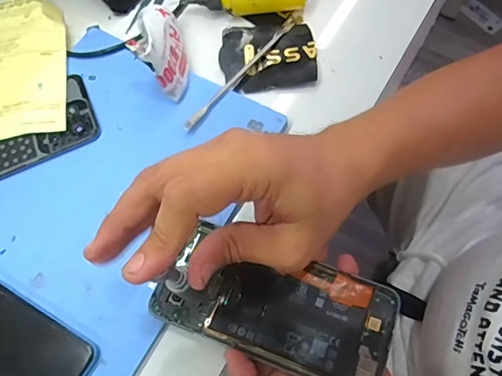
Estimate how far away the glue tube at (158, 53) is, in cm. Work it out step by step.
Edges: (139, 13), (188, 82)
Physical size: about 7.5 cm
Size in pixels = sqrt((188 - 139)^2 + (82 - 13)^2) = 85 px
Focal length: about 440 px
Depth = focal length * physical size / size in pixels = 440 * 7.5 / 85 = 38.8 cm
